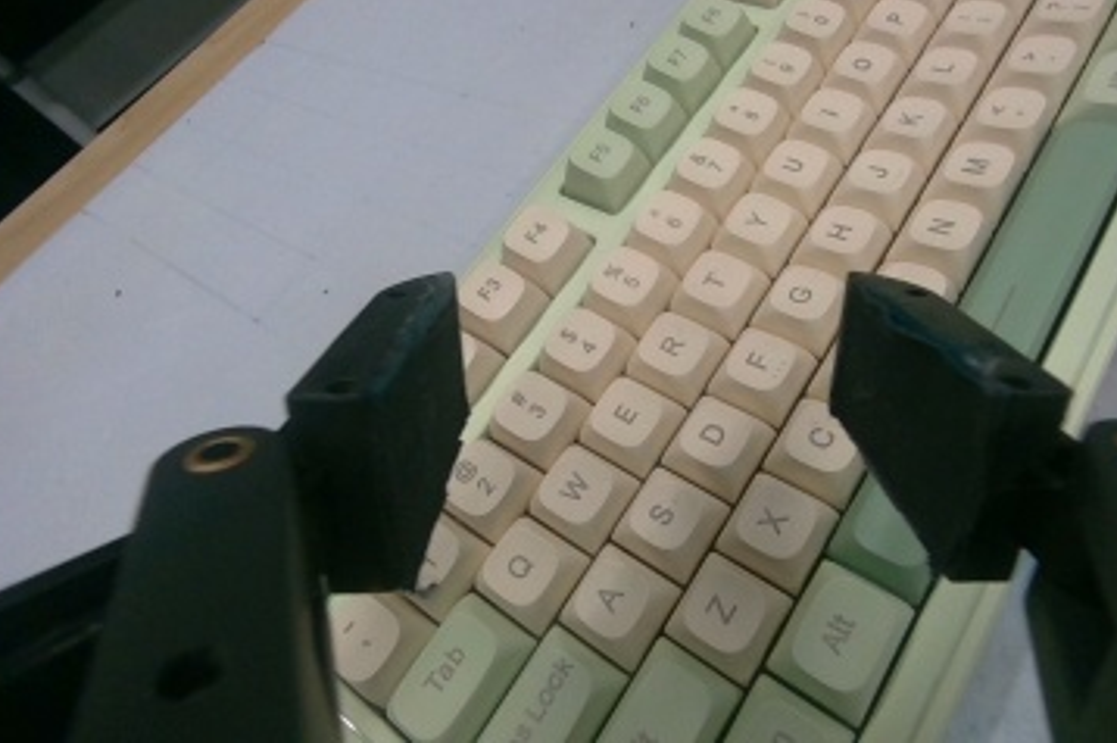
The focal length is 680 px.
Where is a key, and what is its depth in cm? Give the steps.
Location: (466, 669)
Endpoints: (425, 652), (495, 705)
Apparent size = √((495 - 425)² + (705 - 652)²) = 88 px
True size ≈ 1.7 cm
Distance from the camera = focal length · true size / apparent size = 680 · 1.7 / 88 = 13.1 cm
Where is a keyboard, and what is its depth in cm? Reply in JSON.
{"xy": [681, 591], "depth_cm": 12.8}
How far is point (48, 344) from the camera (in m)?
0.268
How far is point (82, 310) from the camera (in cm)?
27.4
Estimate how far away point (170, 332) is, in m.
0.251
